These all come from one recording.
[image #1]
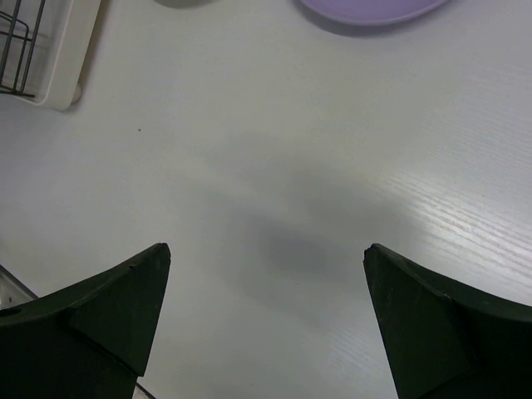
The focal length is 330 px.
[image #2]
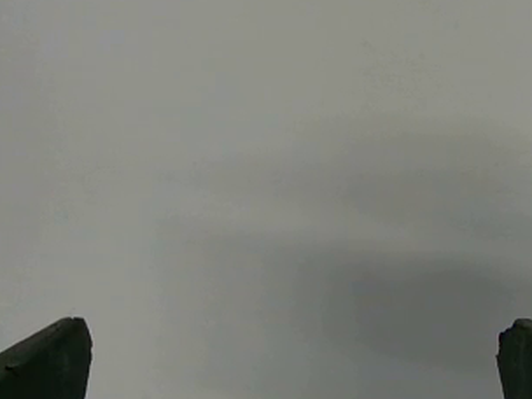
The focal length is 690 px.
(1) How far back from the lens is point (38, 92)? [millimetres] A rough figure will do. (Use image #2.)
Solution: The camera is 395 millimetres from point (38, 92).
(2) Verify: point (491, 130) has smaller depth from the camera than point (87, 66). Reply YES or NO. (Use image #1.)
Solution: YES
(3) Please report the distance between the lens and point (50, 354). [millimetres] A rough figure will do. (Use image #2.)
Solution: Maybe 127 millimetres.
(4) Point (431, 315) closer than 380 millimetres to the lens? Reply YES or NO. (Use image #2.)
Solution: YES
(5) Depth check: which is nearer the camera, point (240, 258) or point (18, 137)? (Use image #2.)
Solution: That would be point (240, 258).
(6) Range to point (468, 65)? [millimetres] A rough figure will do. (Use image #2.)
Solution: The camera is 277 millimetres from point (468, 65).
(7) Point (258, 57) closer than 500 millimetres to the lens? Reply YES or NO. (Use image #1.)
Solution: YES
